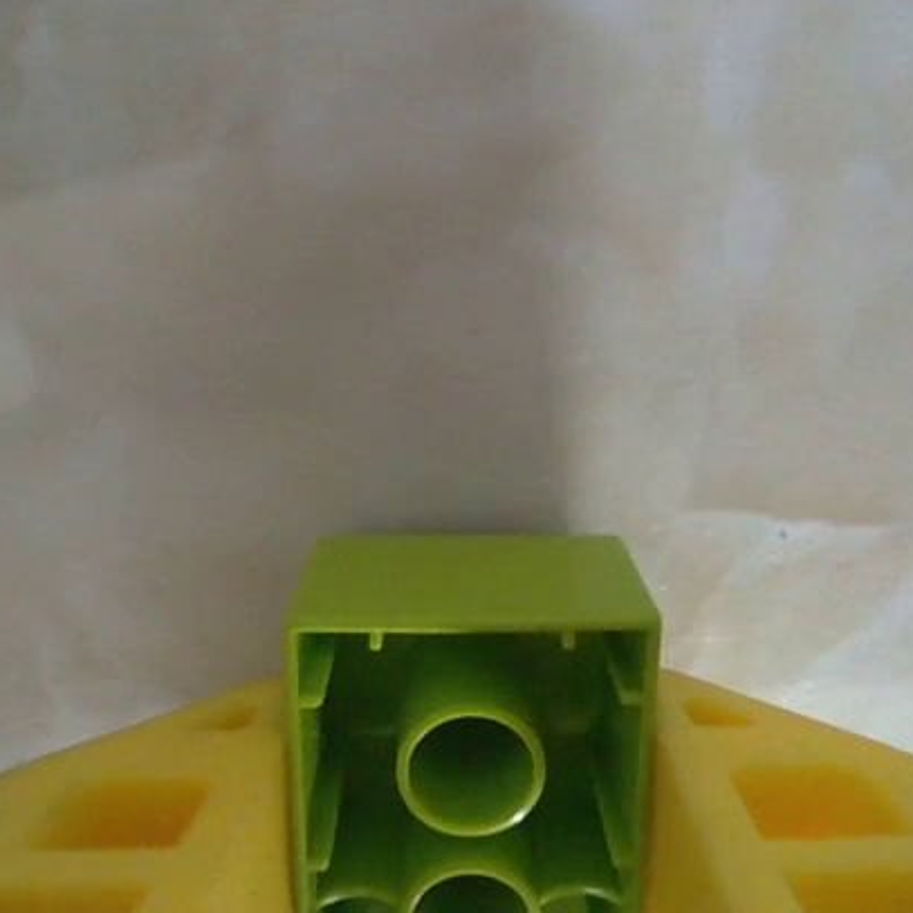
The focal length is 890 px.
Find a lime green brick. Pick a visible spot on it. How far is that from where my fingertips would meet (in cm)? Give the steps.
Where the fingertips would meet: at (466, 717), depth ~ 9.3 cm
Lime green brick: at (472, 676), depth ~ 8.0 cm
Ahead = object depth - fingertip depth = 8.0 - 9.3 = -1.3 cm
Right of the fingertips ~ 0.0 cm
Down from the fingertips ~ -0.9 cm
Straight-line distance = sqrt(ahead**2 + right**2 + down**2) = sqrt((-1.3)**2 + 0.0**2 + (-0.9)**2) = 1.6 cm
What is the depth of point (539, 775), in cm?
7.9
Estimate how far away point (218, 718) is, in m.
0.08
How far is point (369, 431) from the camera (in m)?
0.09
